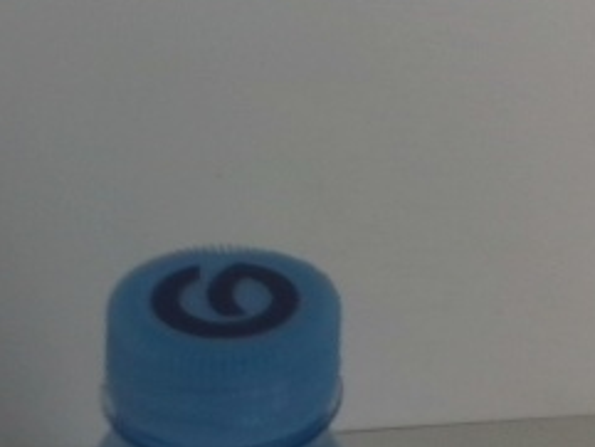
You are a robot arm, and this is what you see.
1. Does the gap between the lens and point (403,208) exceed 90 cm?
No.
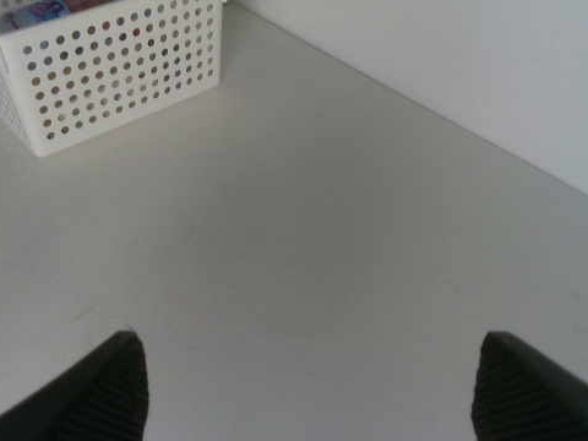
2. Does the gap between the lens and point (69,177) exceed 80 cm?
No.
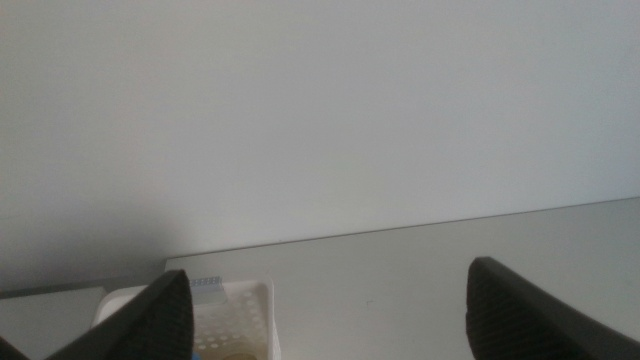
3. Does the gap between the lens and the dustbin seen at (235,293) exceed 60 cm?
No.
